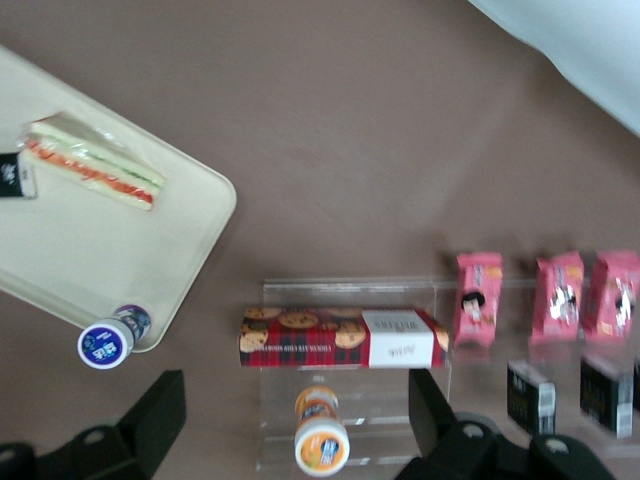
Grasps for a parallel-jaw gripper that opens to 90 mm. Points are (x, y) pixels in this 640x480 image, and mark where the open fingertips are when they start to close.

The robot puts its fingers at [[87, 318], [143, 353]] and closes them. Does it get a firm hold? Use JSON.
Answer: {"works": true}

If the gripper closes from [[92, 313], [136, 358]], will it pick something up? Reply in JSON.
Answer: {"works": true}

